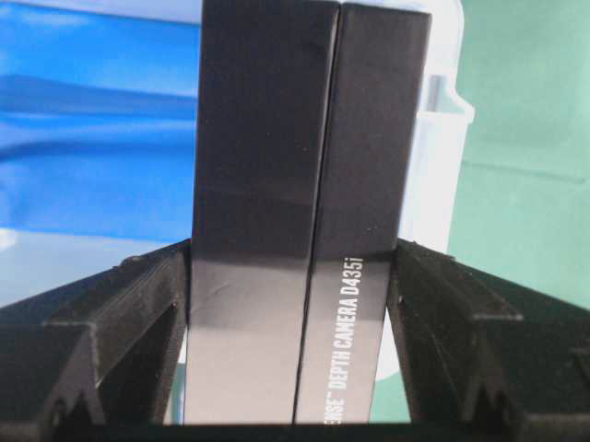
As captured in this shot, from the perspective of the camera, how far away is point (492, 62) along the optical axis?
1.380 feet

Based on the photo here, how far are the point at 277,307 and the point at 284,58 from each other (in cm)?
6.1

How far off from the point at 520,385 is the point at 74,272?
1.291ft

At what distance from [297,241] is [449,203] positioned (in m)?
0.154

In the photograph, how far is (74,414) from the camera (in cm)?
8.9

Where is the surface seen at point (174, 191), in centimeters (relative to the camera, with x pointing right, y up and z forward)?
(-8.1, 2.5, 41.2)

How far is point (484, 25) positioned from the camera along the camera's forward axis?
415 mm

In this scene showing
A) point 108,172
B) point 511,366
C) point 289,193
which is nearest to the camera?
point 511,366

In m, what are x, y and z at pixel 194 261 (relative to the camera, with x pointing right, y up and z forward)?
(-0.024, -0.008, 0.148)

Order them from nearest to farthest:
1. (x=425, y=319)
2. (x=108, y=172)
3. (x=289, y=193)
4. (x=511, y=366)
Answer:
(x=511, y=366) < (x=425, y=319) < (x=289, y=193) < (x=108, y=172)

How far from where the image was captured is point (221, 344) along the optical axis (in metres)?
0.156

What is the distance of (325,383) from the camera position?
16.0cm

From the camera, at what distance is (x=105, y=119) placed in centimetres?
40.2

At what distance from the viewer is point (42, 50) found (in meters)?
0.389

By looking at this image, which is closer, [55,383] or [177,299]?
[55,383]

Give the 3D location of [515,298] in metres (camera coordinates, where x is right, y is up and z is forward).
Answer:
(0.037, -0.012, 0.100)

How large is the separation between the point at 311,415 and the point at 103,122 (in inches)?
11.77

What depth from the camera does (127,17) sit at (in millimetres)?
383

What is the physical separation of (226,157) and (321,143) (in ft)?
0.074

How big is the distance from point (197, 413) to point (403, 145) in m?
0.089

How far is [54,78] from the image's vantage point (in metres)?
0.394

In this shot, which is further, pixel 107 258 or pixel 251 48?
pixel 107 258
